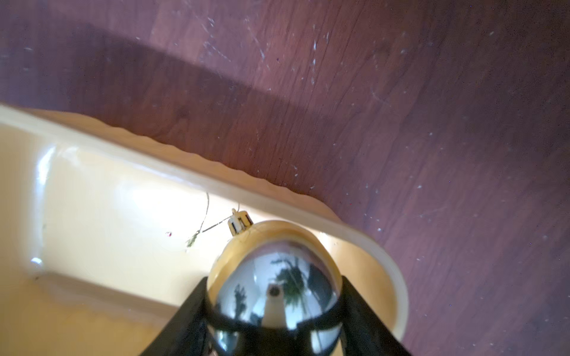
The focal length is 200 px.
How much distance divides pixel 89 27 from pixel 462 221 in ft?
0.932

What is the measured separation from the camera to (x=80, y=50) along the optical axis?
119 millimetres

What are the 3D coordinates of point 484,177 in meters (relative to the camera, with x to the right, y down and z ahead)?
(0.157, 0.002, 0.150)

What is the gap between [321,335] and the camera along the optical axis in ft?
0.211

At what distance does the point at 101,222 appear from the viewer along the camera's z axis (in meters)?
0.146

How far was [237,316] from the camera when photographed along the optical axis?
6.3 centimetres

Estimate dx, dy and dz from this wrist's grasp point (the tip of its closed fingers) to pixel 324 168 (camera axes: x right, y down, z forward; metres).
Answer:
(0.034, -0.055, 0.048)

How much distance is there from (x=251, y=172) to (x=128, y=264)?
0.119m

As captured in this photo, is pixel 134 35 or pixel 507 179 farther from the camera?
pixel 507 179

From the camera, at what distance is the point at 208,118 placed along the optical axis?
132 mm

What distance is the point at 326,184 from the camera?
0.146 meters

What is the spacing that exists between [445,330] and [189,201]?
0.832 feet

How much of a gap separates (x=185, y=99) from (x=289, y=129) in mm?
69

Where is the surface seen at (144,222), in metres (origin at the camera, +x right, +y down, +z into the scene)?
(-0.096, 0.033, 0.147)

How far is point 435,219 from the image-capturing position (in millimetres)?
157

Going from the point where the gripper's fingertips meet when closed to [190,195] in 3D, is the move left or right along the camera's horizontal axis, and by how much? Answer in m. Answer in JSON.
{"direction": "left", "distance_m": 0.061}

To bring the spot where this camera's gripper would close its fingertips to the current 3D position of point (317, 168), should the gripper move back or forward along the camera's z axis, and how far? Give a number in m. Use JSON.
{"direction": "forward", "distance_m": 0.048}

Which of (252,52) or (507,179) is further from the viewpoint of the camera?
(507,179)

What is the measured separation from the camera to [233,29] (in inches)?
4.70

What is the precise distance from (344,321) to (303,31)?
0.140 metres

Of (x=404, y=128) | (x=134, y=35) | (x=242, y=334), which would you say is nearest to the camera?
(x=242, y=334)

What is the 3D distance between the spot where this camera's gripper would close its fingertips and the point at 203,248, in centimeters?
8.2

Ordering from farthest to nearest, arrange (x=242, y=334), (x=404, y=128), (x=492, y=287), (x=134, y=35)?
1. (x=492, y=287)
2. (x=404, y=128)
3. (x=134, y=35)
4. (x=242, y=334)

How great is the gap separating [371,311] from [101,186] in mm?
173

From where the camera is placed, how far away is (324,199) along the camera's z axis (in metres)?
0.149

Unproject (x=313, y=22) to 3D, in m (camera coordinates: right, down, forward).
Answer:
(0.023, -0.086, 0.120)
